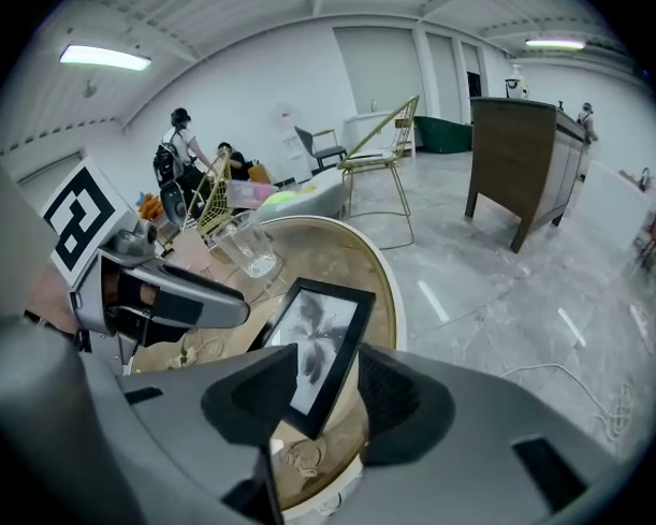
Of the point at column 443, row 186 and the point at column 464, row 272, nearest the camera position is the point at column 464, row 272.
Of the point at column 394, row 206 and the point at column 316, row 336, nearest the camera position is the point at column 316, row 336.
Of the point at column 345, row 241 and the point at column 289, row 155, nearest the camera position is the point at column 345, row 241.
The distance of the point at column 345, row 241 from the point at column 316, row 336 is about 20 cm.
Measured point to point, the point at column 464, row 272 and the point at column 394, row 206 are 75 cm apart.
From the viewpoint of this photo, the point at column 317, row 140 is 210 cm away.
Measured point to point, the point at column 289, row 155 and the point at column 317, row 140 are 48 cm apart.
